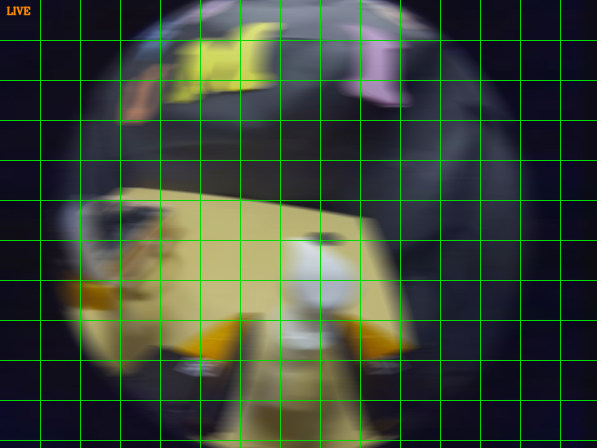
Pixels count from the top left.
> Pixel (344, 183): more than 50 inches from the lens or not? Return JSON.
{"result": false}
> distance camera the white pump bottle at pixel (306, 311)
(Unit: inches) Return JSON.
{"result_in": 3.4}
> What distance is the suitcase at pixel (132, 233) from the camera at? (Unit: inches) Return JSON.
{"result_in": 13.1}
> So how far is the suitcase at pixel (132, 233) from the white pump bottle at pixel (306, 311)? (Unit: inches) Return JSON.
{"result_in": 18.1}
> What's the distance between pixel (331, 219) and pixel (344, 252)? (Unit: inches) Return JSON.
{"result_in": 5.7}
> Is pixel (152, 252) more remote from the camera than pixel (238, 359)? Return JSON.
{"result": true}
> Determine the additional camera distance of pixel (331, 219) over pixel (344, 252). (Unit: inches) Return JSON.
{"result_in": 4.6}
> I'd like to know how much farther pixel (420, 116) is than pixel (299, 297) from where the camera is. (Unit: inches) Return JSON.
{"result_in": 11.4}
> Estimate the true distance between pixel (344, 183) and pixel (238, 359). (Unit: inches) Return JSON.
{"result_in": 20.0}
